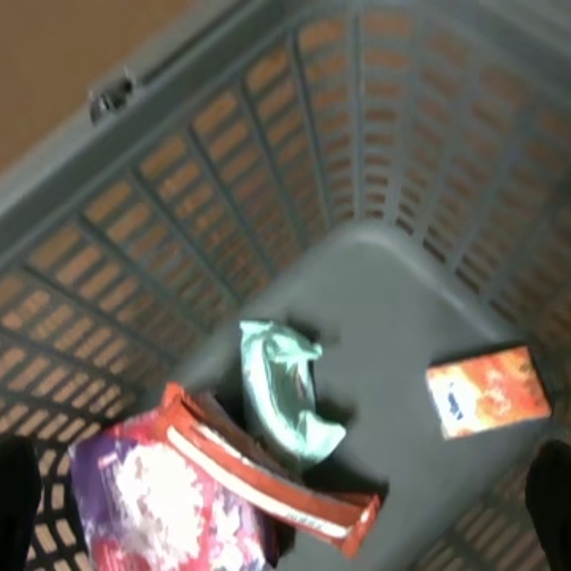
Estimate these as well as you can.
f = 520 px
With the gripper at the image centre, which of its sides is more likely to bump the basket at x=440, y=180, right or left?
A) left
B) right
B
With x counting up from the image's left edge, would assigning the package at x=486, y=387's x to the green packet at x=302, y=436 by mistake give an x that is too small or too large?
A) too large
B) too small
A
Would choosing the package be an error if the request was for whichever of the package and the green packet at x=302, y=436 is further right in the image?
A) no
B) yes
A
